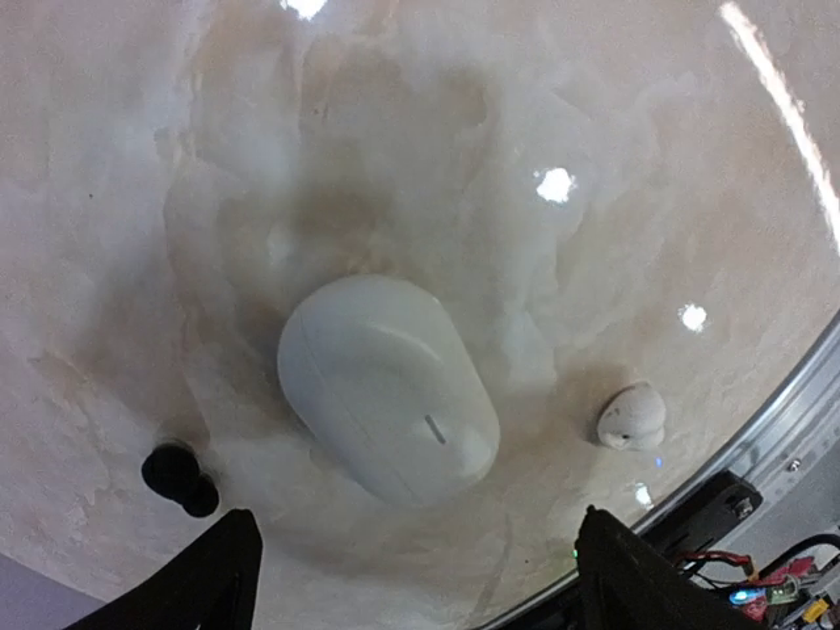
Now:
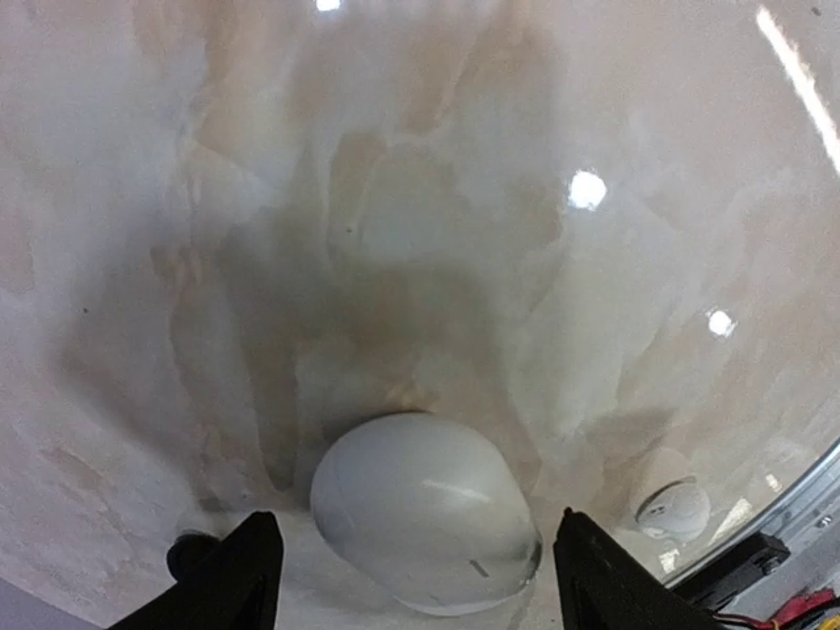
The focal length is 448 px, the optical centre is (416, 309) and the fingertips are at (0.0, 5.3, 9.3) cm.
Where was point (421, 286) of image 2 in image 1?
[375, 158]
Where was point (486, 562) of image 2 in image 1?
[440, 421]
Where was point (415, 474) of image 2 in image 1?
[376, 320]
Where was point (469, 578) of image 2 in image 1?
[427, 445]
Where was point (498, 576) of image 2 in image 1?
[454, 444]
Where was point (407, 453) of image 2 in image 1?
[364, 302]
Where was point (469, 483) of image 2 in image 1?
[425, 338]
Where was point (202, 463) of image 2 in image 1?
[181, 351]
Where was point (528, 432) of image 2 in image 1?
[477, 308]
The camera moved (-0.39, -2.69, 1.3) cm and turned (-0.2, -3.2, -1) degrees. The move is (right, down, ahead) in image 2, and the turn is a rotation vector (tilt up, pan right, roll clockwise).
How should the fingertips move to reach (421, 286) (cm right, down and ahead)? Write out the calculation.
Same point in image 1: (375, 158)
Lens distortion: small
With the camera's turn undone = (375, 158) rotated by (0.2, 3.2, 1) degrees = (403, 156)
Parallax in y = 156 - 286 = -130 px
Pixels from centre = 156 - 309 = -153 px
Depth = (focal length * move down - pixels from centre * move ahead) / parallax = (448 * (-2.69) - (-153) * 1.3) / (-130) = (-1205.12 - (-198.9)) / (-130) = -1006.22 / (-130) = 7.7 cm
Right of the camera = (x - centre x) * depth / focal length = (421 - 416) * 7.7 / 448 = 0.1 cm
Down from the camera = (y - centre y) * depth / focal length = (286 - 309) * 7.7 / 448 = -0.4 cm
Offset = (right, down, depth) - fingertips = (0.1, -0.4, 7.7) - (0.0, 5.3, 9.3) = (0.1, -5.7, -1.6) cm
If I closed now, would that point be between the fingertips? no
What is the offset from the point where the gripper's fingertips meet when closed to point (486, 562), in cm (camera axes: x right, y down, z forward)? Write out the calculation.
Same point in image 1: (440, 421)
Lens distortion: too large to triangulate
Estimated depth: about 7.7 cm
Right of the camera: about 1.4 cm
Down from the camera: about 4.9 cm
Offset = (right, down, depth) - fingertips = (1.4, 4.9, 7.7) - (0.0, 5.3, 9.3) = (1.4, -0.4, -1.6) cm
If I closed now, would that point be between the fingertips? yes
